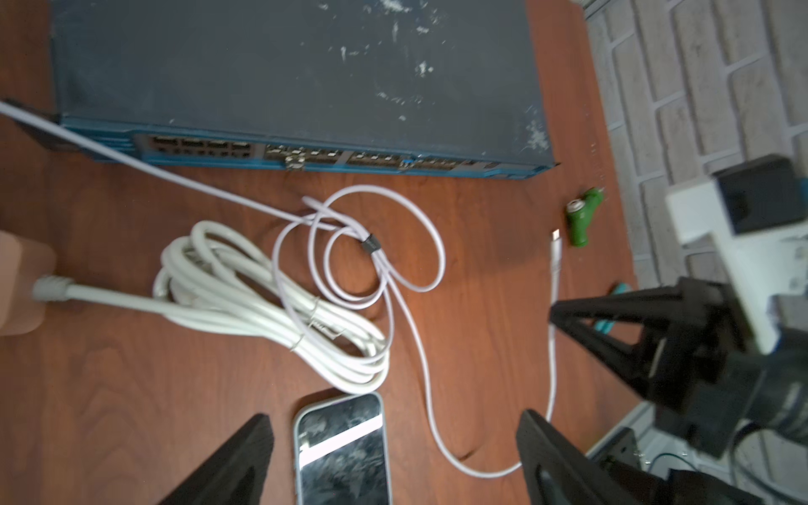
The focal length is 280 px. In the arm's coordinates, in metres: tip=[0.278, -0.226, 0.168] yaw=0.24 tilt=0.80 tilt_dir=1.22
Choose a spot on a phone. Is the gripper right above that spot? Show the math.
Phone: at (341, 437)
Going straight down, the gripper lands at: (309, 361)
Gap right in the picture ≈ 0.032 m
Gap up in the picture ≈ -0.059 m
Picture right, in the arm's axes = (cos(yaw), sin(yaw)) = (cos(0.24), sin(0.24)) = (0.971, 0.238)
Picture up, in the arm's axes = (-sin(yaw), cos(yaw)) = (-0.238, 0.971)
Move = gap right × picture right + gap up × picture up = 0.032 × (0.971, 0.238) + (-0.059) × (-0.238, 0.971) = (0.045, -0.050) m
New position = tip + move = (0.278, -0.226) + (0.045, -0.050) = (0.323, -0.276) m
Distance to move = √(0.045² + (-0.050)²) = 0.067 m
Lined up (within 0.02 m)? 0.067 ≥ 0.02, so no
